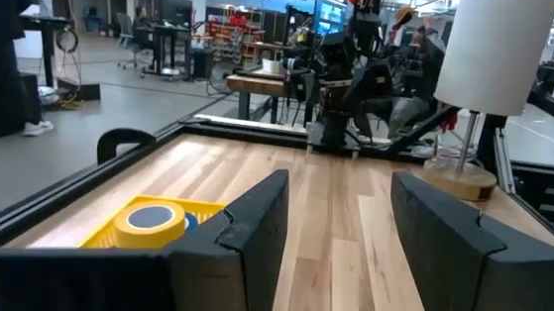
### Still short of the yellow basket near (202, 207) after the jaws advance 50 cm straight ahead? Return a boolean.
False

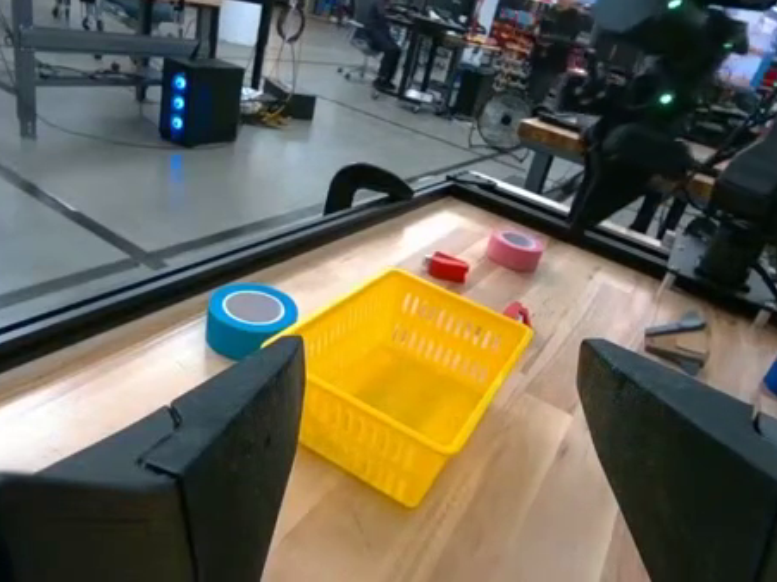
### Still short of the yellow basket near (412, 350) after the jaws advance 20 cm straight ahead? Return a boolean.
True

